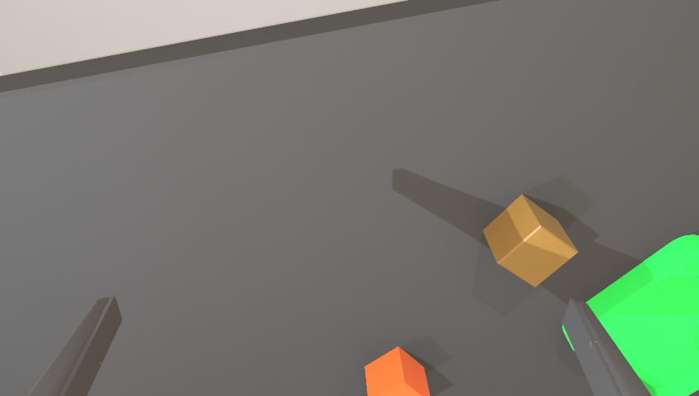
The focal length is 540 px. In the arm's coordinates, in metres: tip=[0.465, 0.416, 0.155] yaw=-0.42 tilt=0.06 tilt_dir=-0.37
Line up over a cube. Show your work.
Cube: at (396, 375)
Going straight down, the gripper lands at: (328, 100)
Gap right in the image ≈ 0.038 m
Gap up in the image ≈ -0.165 m
Image right, in the arm's axes = (cos(yaw), sin(yaw)) = (cos(-0.42), sin(-0.42)) = (0.913, -0.408)
Image up, in the arm's axes = (-sin(yaw), cos(yaw)) = (0.408, 0.913)
Move = gap right · image right + gap up · image up = 0.038 · (0.913, -0.408) + (-0.165) · (0.408, 0.913) = (-0.033, -0.166) m
New position = tip + move = (0.465, 0.416) + (-0.033, -0.166) = (0.432, 0.250) m
Distance to move = √((-0.033)² + (-0.166)²) = 0.169 m
Lined up to begin with (within 0.02 m)? 0.169 ≥ 0.02, so no
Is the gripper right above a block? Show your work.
Block: at (528, 241)
Going straight down, the gripper lands at: (328, 100)
Gap right in the image ≈ 0.093 m
Gap up in the image ≈ -0.060 m
Image right, in the arm's axes = (cos(yaw), sin(yaw)) = (cos(-0.42), sin(-0.42)) = (0.913, -0.408)
Image up, in the arm's axes = (-sin(yaw), cos(yaw)) = (0.408, 0.913)
Move = gap right · image right + gap up · image up = 0.093 · (0.913, -0.408) + (-0.060) · (0.408, 0.913) = (0.060, -0.093) m
New position = tip + move = (0.465, 0.416) + (0.060, -0.093) = (0.525, 0.323) m
Distance to move = √(0.060² + (-0.093)²) = 0.111 m
Lined up (within 0.02 m)? 0.111 ≥ 0.02, so no
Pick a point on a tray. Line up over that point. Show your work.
Tray: at (657, 318)
Going straight down, the gripper lands at: (328, 100)
Gap right in the image ≈ 0.197 m
Gap up in the image ≈ -0.142 m
Image right, in the arm's axes = (cos(yaw), sin(yaw)) = (cos(-0.42), sin(-0.42)) = (0.913, -0.408)
Image up, in the arm's axes = (-sin(yaw), cos(yaw)) = (0.408, 0.913)
Move = gap right · image right + gap up · image up = 0.197 · (0.913, -0.408) + (-0.142) · (0.408, 0.913) = (0.122, -0.210) m
New position = tip + move = (0.465, 0.416) + (0.122, -0.210) = (0.587, 0.206) m
Distance to move = √(0.122² + (-0.210)²) = 0.243 m
Lined up to begin with (within 0.02 m)? 0.243 ≥ 0.02, so no
